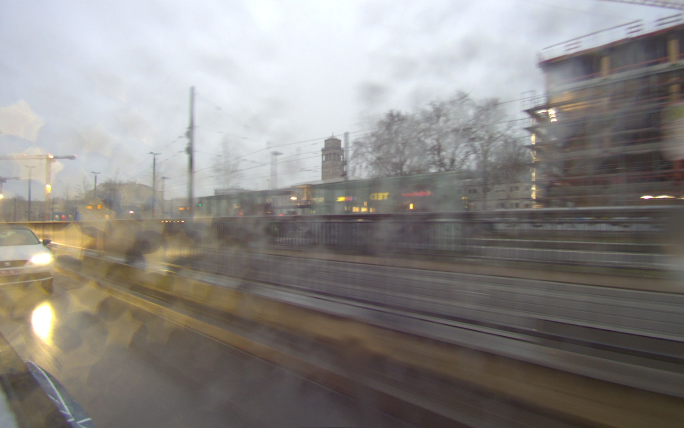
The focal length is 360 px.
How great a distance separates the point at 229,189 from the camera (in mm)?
19020

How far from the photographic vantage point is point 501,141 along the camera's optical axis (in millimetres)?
59425

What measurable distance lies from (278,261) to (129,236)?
5808 mm

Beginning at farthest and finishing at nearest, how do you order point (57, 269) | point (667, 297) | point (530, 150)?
point (530, 150) → point (57, 269) → point (667, 297)

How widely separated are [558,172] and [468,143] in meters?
11.6

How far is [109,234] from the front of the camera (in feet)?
31.6

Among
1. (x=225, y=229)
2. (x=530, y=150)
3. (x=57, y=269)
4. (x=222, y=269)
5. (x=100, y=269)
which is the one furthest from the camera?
(x=530, y=150)

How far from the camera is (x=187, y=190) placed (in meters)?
22.5

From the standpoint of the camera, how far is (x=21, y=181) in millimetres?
8546

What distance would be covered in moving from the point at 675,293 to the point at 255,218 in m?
16.7

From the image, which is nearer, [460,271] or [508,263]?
[460,271]

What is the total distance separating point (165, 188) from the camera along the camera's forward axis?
2570 centimetres

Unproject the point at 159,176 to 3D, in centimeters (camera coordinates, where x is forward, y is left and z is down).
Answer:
(2555, 1271, -251)

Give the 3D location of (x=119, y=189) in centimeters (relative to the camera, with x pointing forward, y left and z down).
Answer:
(3316, 2028, -207)

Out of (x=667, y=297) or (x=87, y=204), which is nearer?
(x=667, y=297)

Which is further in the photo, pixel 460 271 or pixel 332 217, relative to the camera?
pixel 332 217

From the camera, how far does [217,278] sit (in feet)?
54.0

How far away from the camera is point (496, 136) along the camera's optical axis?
202 feet

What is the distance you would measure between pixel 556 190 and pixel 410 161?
16.8 metres

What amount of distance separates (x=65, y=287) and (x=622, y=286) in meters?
11.8

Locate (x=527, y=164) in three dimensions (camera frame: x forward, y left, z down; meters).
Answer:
(40.27, -21.56, -5.34)

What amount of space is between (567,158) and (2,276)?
4425cm

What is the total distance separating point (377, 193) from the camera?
1227 cm
